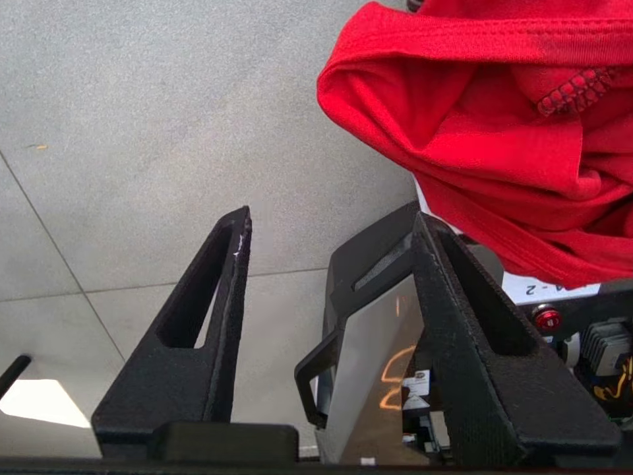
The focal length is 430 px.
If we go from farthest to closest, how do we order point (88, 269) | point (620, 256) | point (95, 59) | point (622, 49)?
point (88, 269) → point (95, 59) → point (620, 256) → point (622, 49)

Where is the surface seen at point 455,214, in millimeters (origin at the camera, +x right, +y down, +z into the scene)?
(72, -12, 230)

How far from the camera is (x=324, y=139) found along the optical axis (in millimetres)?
615

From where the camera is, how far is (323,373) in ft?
1.987

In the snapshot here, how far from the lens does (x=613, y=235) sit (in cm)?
21.6

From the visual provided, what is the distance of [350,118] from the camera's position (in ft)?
0.644

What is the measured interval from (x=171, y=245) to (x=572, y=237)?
597 mm

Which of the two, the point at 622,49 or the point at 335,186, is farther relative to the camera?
the point at 335,186

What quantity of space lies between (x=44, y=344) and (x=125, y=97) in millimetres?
556

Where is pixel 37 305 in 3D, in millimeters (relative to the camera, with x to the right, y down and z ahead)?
(-501, 121, 746)

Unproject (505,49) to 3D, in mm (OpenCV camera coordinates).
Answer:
(67, -67, 158)

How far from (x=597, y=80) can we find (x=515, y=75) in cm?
2.7

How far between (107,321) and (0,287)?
18.3 centimetres

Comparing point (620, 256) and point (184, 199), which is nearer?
point (620, 256)

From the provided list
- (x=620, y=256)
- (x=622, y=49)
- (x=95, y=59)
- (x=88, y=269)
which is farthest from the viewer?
(x=88, y=269)

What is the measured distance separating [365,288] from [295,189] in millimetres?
228

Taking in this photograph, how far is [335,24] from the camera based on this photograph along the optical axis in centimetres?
52.0

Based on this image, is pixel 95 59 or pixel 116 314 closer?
pixel 95 59

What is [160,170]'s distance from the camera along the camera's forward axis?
613 millimetres

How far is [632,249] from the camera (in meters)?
0.210

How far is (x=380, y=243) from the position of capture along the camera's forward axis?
57.2cm

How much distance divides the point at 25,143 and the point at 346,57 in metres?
0.562

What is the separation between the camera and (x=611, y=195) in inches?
7.66
